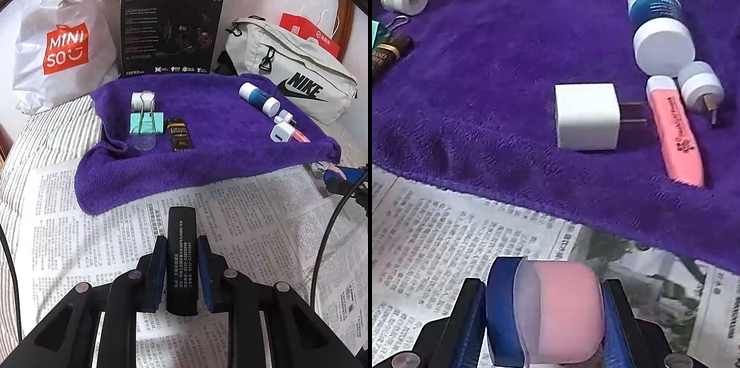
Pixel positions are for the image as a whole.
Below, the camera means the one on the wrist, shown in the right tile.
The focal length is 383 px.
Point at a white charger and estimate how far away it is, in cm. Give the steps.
Location: (586, 124)
Edges: (556, 117), (620, 116)
Size in the image = sqrt((620 - 556)^2 + (117 - 116)^2) = 64 px
True size ≈ 3.0 cm
Depth = focal length * true size / size in the image = 383 * 3.0 / 64 = 18.0 cm
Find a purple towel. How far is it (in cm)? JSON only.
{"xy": [486, 68], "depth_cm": 23.0}
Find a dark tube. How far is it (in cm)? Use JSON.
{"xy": [373, 65], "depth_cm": 22.8}
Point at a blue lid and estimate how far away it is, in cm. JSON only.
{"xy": [505, 313], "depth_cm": 10.6}
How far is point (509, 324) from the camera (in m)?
0.10
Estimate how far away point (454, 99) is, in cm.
21.5
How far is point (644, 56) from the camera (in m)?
0.20
